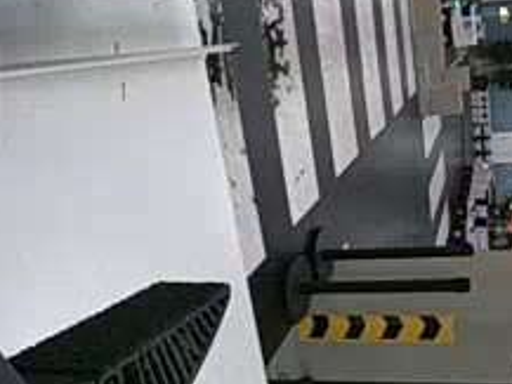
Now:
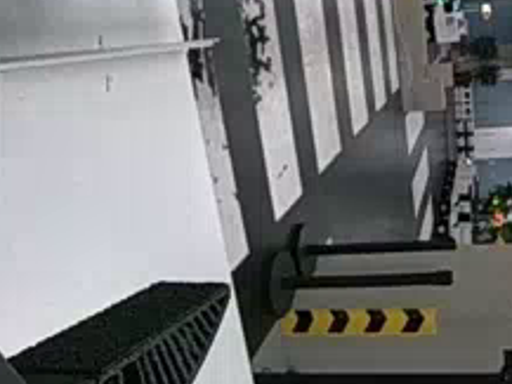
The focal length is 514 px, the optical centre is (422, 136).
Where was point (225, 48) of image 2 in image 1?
[243, 52]
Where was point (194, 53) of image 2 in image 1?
[213, 57]
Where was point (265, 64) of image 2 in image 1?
[283, 69]
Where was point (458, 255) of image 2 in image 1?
[476, 262]
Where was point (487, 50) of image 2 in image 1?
[504, 54]
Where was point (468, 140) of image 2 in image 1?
[485, 144]
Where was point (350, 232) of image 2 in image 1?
[366, 236]
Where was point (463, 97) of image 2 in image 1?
[480, 101]
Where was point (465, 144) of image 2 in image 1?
[482, 149]
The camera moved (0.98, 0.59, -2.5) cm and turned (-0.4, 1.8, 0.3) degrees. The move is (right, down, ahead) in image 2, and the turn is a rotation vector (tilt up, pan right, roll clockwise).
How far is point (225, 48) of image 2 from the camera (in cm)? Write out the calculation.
Same point in image 1: (243, 52)
Lens distortion: small
Without the rotation = (243, 52) rotated by (0.4, -1.8, -0.3) degrees = (224, 48)
Disparity in x = 224 - 225 = -1 px, too small to triangulate
Estimated depth ≈ 219.1 cm
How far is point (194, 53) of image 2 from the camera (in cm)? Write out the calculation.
Same point in image 1: (213, 57)
Lens distortion: small
Without the rotation = (213, 57) rotated by (0.4, -1.8, -0.3) degrees = (193, 53)
Disparity in x = 193 - 194 = -1 px, too small to triangulate
Estimated depth ≈ 195.7 cm
